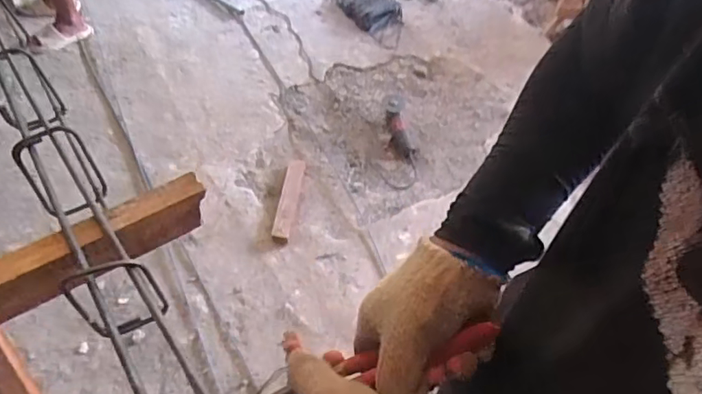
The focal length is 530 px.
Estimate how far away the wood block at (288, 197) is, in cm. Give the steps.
Edge pixels: (300, 159), (279, 242)
Real size ≈ 29.5 cm
Size in pixels = √((300 − 279)² + (242 − 159)²) = 86 px
Depth = focal length × real size ÷ size in pixels = 530 × 29.5 ÷ 86 = 181.8 cm
